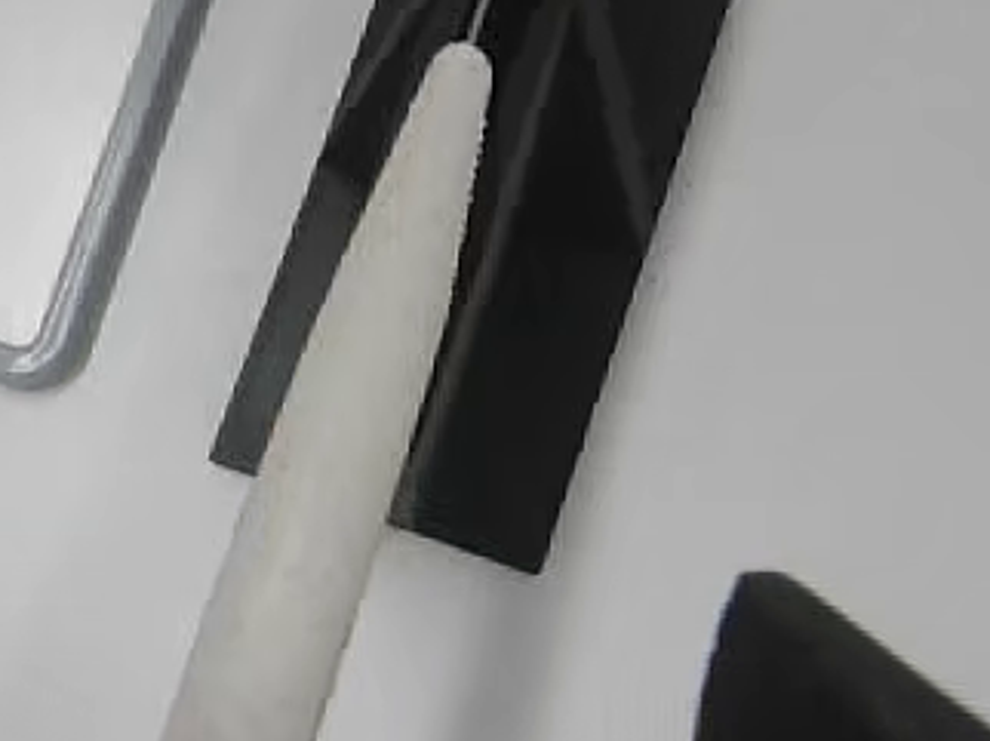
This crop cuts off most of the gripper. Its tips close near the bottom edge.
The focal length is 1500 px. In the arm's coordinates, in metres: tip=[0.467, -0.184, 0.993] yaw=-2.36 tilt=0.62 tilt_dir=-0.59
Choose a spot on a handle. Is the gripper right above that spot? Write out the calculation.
Handle: pixel (305, 548)
Where the gripper would land: (415, 686)
Offset right in the picture ≈ -0.007 m
Offset up in the picture ≈ 0.018 m
Picture right, in the arm's axes = (cos(yaw), sin(yaw)) = (cos(-2.36), sin(-2.36)) = (-0.710, -0.704)
Picture up, in the arm's axes = (-sin(yaw), cos(yaw)) = (0.704, -0.710)
Move = offset right * picture right + offset up * picture up = -0.007 * (-0.710, -0.704) + 0.018 * (0.704, -0.710) = (0.018, -0.008) m
Goal = tip + move = (0.467, -0.184) + (0.018, -0.008) = (0.485, -0.192) m
Length of the move = sqrt(0.018^2 + (-0.008)^2) = 0.01970 m
Lined up (within 0.02 m)? 0.01970 < 0.02, so yes
